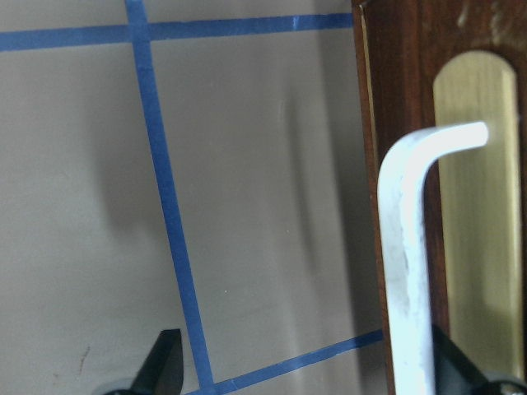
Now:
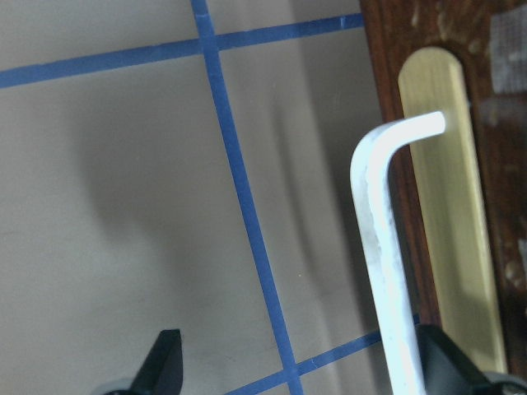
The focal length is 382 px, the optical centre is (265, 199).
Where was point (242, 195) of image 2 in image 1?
[166, 201]
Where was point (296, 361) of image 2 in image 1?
[215, 381]
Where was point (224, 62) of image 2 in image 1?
[155, 54]
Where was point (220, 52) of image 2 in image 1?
[151, 42]
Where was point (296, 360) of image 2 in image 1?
[215, 379]
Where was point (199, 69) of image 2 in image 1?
[126, 59]
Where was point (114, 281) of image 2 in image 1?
[12, 285]
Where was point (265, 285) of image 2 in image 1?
[186, 299]
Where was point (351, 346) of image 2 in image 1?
[276, 368]
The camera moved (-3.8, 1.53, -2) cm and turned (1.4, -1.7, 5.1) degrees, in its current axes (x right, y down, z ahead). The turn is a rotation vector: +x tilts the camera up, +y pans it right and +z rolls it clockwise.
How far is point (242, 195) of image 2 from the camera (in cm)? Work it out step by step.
Match in image 1: (166, 201)
Lens distortion: small
With the camera's turn undone = (166, 201) rotated by (-1.4, 1.7, -5.1) degrees = (179, 219)
Parallax in x = 179 - 242 = -63 px
Pixels from centre = 179 - 265 = -86 px
Depth = (focal length * move right - pixels from centre * move ahead) / parallax = (382 * (-3.8) - (-86) * (-2)) / (-63) = (-1451.6 - 172) / (-63) = -1623.6 / (-63) = 25.8 cm
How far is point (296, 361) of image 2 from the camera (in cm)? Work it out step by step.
Match in image 1: (215, 381)
Lens distortion: small
With the camera's turn undone = (215, 381) rotated by (-1.4, 1.7, -5.1) degrees = (243, 395)
Parallax in x = 243 - 296 = -53 px
Pixels from centre = 243 - 265 = -22 px
Depth = (focal length * move right - pixels from centre * move ahead) / parallax = (382 * (-3.8) - (-22) * (-2)) / (-53) = (-1451.6 - 44) / (-53) = -1495.6 / (-53) = 28.2 cm
